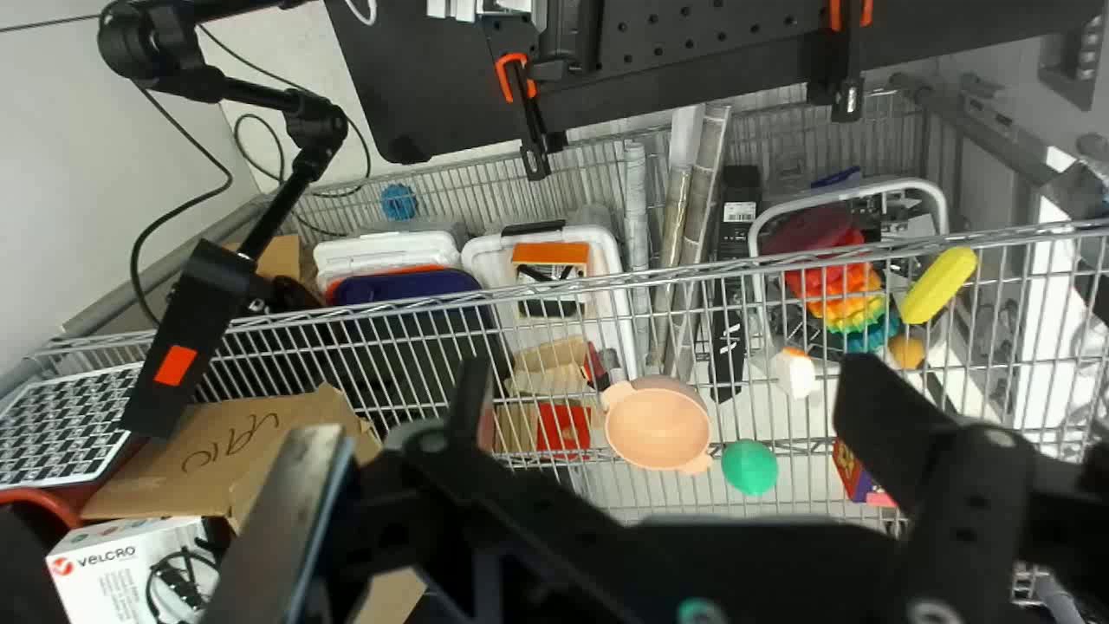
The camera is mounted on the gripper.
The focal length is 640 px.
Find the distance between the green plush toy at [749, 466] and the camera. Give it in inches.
Around 29.6 in

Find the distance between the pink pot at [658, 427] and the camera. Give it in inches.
Around 28.3 in

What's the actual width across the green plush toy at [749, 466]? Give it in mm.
Around 64 mm

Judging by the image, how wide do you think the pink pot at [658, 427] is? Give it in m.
Around 0.117 m

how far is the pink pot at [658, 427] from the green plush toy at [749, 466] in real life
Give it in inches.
Around 5.1 in

